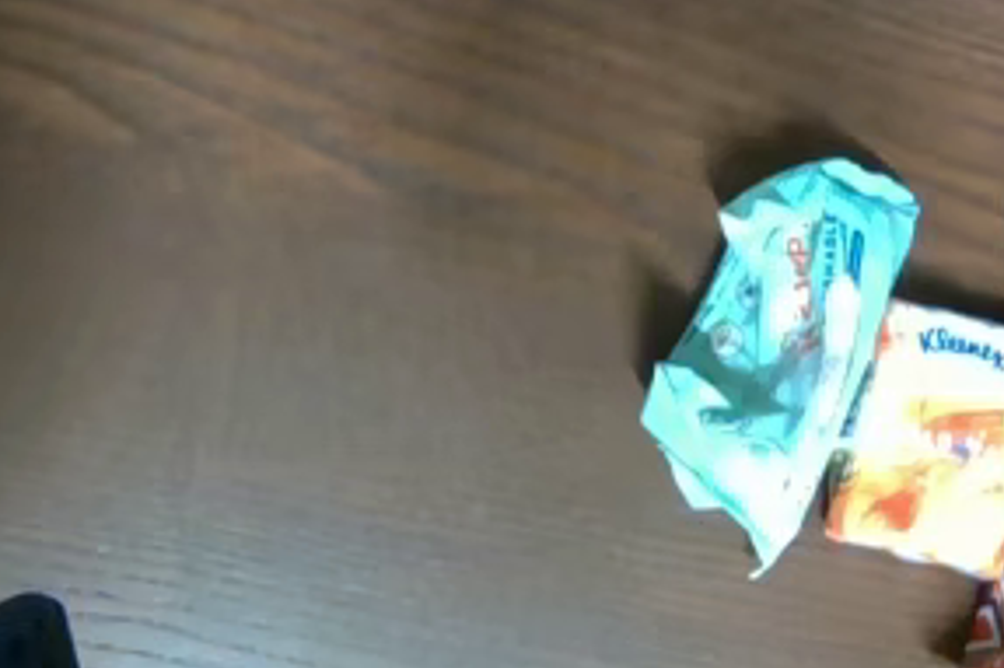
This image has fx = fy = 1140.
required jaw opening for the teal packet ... 5 cm
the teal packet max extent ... 11 cm
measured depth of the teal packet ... 31 cm
